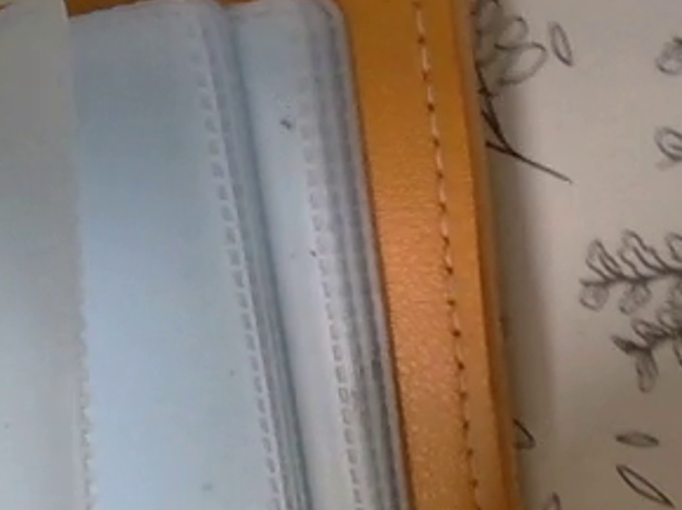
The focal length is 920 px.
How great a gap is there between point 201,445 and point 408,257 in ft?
0.092

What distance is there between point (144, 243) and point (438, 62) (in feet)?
0.108

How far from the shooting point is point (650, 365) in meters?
0.081

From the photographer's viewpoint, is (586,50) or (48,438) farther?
(48,438)

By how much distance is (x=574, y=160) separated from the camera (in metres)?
0.083

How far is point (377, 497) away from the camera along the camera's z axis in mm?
87

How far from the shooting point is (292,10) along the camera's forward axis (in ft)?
0.273

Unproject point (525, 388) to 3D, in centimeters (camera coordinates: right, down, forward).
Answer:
(1.8, 1.3, 8.8)

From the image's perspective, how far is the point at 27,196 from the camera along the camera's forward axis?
10.0 cm

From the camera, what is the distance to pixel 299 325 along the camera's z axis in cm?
8.7

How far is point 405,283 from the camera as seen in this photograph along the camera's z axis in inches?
3.35

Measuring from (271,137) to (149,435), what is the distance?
33 millimetres

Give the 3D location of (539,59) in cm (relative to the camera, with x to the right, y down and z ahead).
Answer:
(1.8, -1.8, 8.4)

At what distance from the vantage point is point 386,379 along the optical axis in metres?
0.087

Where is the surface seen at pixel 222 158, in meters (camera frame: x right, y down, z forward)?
(-0.010, -0.009, 0.085)

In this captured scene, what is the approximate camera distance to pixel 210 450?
3.59 inches

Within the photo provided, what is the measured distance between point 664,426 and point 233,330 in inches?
1.61

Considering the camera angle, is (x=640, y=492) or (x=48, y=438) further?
(x=48, y=438)

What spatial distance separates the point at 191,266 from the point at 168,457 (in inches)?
0.80
